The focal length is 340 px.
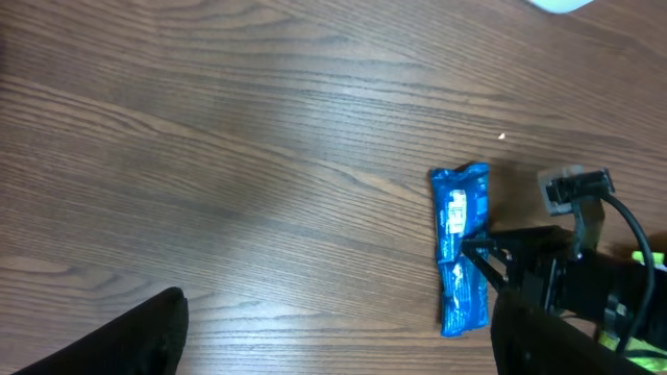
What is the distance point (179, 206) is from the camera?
1.076ft

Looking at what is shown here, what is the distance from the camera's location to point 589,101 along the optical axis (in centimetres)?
37.7

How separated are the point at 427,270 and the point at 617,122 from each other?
279mm

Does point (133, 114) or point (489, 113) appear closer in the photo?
point (133, 114)

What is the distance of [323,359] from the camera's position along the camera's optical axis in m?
0.391

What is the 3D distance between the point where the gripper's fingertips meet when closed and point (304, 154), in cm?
25.3

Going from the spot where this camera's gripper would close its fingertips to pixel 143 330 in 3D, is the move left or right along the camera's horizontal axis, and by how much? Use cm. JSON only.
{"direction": "left", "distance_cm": 4.2}

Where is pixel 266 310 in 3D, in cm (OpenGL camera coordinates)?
(-7.5, -13.3, -36.6)

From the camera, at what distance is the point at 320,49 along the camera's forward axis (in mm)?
319

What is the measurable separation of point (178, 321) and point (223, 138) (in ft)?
0.828

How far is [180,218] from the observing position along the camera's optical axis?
0.330m

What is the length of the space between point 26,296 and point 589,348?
0.438m

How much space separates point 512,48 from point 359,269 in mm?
284

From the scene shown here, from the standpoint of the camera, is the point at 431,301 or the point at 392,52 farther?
the point at 431,301

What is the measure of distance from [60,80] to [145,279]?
0.197 metres

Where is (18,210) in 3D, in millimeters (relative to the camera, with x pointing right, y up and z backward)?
(-289, -21, -306)

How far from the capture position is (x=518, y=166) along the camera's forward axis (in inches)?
14.92

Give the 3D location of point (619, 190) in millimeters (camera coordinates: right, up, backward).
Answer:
(346, -2, -409)

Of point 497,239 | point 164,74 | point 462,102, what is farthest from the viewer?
point 462,102

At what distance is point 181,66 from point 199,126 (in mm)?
55

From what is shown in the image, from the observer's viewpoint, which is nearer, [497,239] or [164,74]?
[164,74]

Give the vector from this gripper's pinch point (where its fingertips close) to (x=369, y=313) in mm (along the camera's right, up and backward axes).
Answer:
(40, -110, -293)

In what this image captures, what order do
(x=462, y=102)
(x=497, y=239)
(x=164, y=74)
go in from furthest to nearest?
(x=462, y=102), (x=497, y=239), (x=164, y=74)

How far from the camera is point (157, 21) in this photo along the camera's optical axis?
0.957 ft

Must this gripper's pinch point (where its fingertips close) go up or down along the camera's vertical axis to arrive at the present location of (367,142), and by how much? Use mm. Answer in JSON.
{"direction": "up", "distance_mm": 80}

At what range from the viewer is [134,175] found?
0.315 meters

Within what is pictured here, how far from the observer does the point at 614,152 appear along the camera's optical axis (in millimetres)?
396
